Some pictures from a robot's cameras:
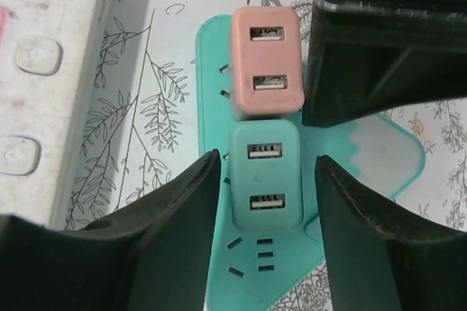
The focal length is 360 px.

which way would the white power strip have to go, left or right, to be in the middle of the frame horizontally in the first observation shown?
Right
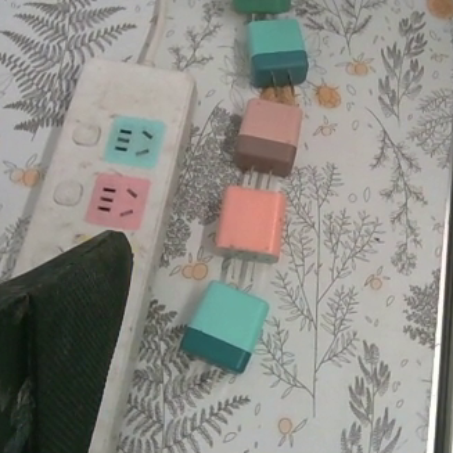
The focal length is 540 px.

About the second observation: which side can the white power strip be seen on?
Left
